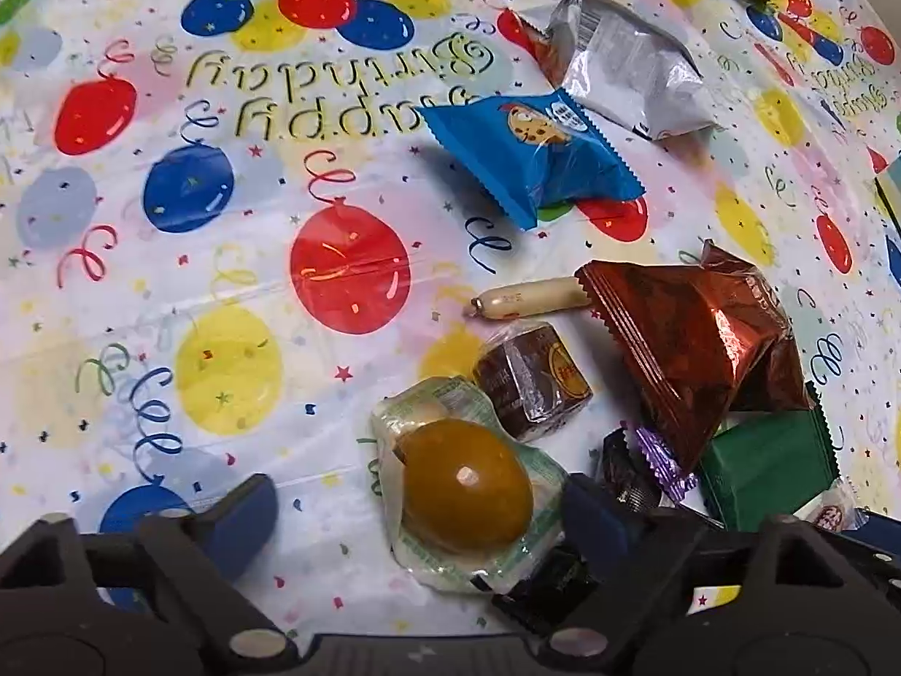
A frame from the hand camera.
Looking at the picture, what's the actual width of the sealed brown egg? (in millimeters)

38 mm

How far does the camera sit from the sealed brown egg? (in millimeters)

151 mm

